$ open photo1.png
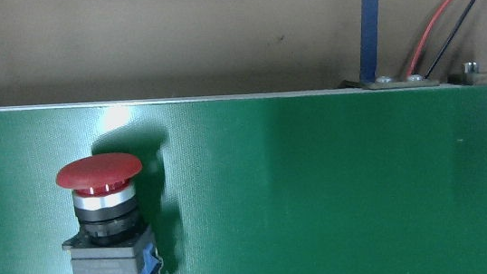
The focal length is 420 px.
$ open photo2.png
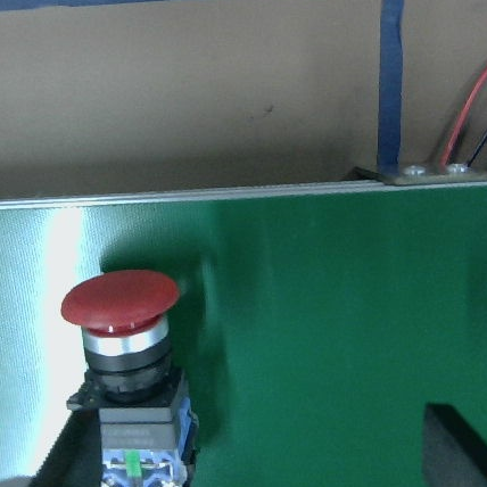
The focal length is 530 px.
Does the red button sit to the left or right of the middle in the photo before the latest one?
left
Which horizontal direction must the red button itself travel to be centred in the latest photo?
right
